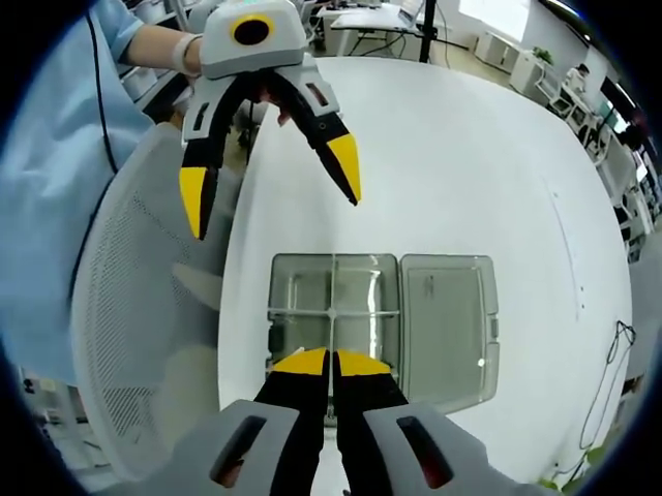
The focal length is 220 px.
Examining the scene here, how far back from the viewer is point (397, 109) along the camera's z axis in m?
0.34

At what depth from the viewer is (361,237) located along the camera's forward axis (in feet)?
0.83

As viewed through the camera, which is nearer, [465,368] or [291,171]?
[465,368]

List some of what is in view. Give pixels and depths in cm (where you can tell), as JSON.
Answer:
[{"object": "mesh chair", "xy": [136, 311]}, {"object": "box", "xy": [301, 284], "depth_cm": 24.0}]

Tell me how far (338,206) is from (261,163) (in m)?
0.15

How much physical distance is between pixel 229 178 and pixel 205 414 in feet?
1.08

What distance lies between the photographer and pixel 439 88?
1.225ft

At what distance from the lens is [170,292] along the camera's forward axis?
8.22 inches

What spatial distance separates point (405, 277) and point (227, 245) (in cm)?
23.6

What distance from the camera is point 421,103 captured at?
34.5cm

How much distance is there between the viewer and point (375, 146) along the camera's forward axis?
0.996ft

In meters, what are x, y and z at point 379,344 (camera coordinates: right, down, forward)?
(0.050, 0.096, 0.212)

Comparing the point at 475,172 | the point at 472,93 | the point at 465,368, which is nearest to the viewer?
the point at 465,368

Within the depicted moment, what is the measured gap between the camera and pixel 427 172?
0.927 feet

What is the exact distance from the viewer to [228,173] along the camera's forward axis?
11.05 inches

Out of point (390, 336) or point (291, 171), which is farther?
point (291, 171)

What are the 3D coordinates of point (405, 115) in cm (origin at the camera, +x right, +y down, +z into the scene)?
(13.7, -25.5, 33.1)

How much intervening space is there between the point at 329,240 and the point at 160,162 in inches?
9.12
